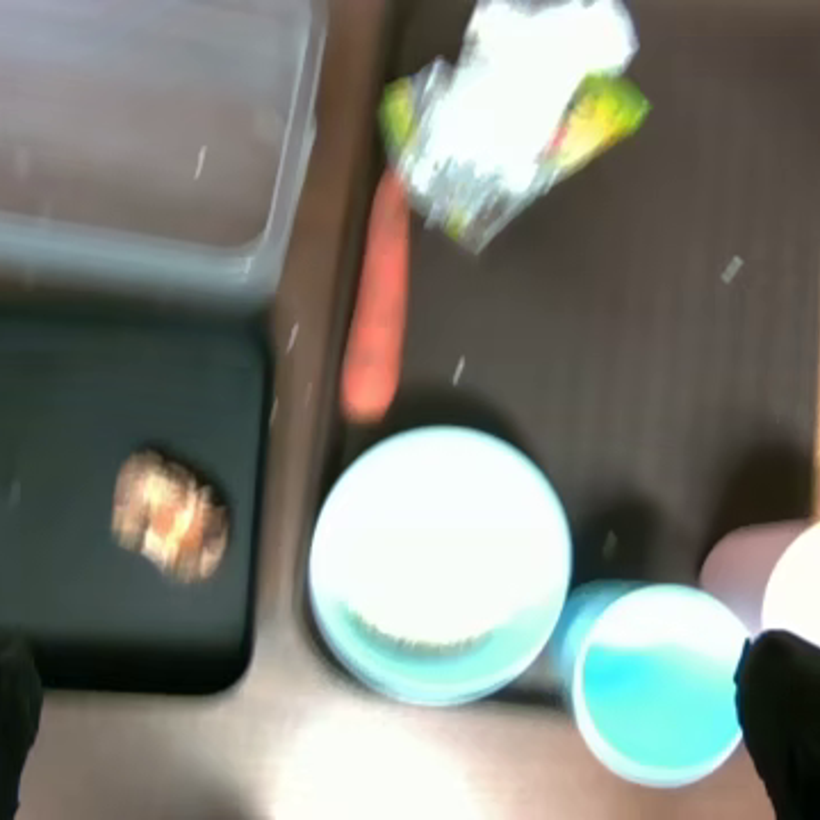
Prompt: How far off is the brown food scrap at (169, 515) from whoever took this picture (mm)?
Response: I'd say 364 mm.

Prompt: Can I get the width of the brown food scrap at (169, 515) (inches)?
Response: Somewhere near 2.3 in.

